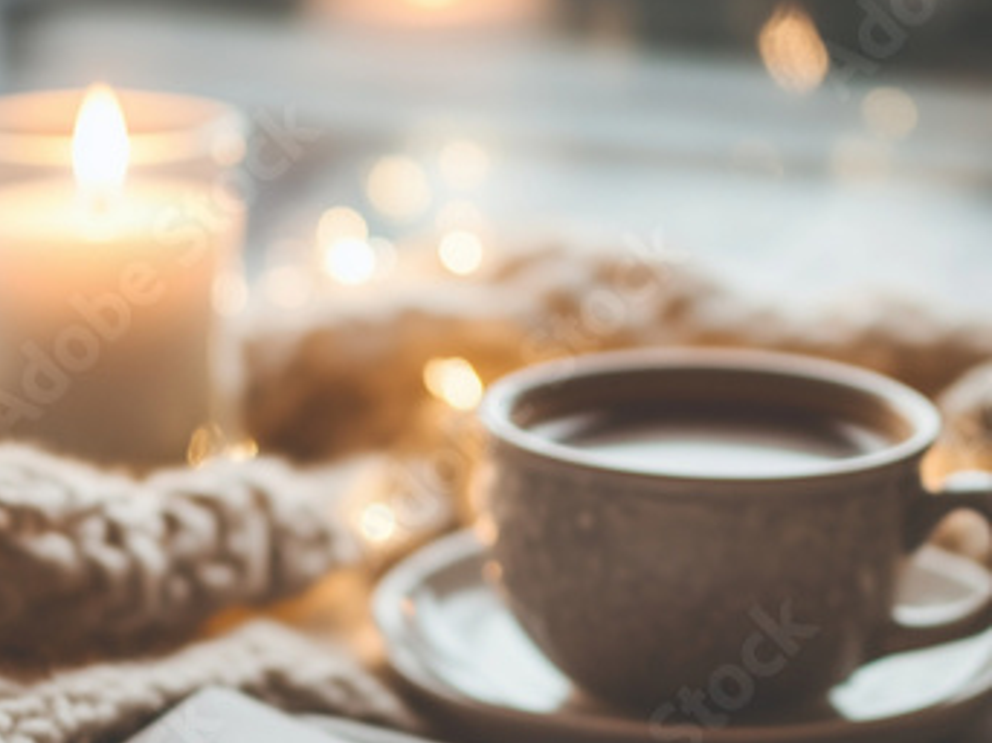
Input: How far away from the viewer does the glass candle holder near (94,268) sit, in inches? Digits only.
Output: 27.3
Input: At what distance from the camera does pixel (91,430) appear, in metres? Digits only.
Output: 0.700
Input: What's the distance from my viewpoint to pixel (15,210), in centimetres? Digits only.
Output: 70.3
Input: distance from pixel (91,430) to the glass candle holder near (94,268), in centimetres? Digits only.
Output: 4.1
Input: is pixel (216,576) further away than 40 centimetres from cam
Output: Yes
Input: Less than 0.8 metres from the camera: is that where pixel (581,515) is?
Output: Yes
